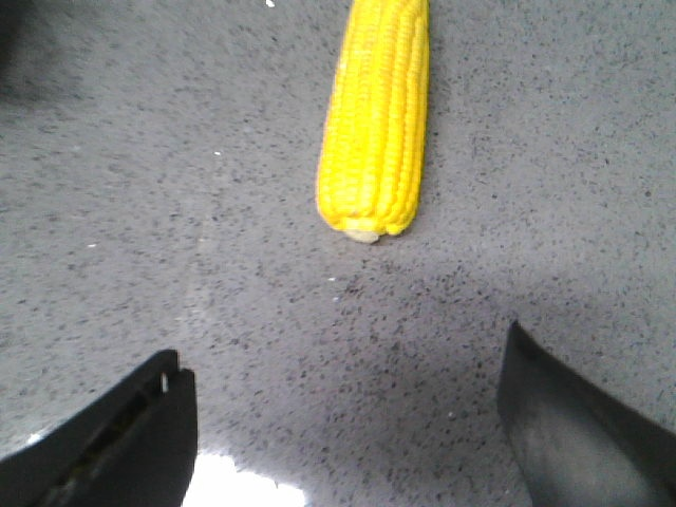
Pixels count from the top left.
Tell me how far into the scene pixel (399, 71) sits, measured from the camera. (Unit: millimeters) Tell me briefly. Pixel (399, 71) sits 260 mm from the camera.
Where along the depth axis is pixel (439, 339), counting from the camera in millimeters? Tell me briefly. The estimated depth of pixel (439, 339) from the camera is 263 mm.
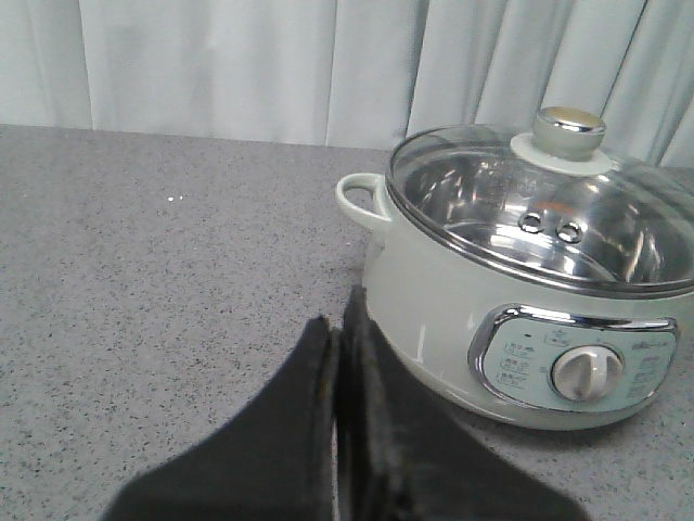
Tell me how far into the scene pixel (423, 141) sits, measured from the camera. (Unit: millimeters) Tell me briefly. Pixel (423, 141) sits 445 mm from the camera.
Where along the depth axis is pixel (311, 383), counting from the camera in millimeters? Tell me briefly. The estimated depth of pixel (311, 383) from the camera is 90 mm.
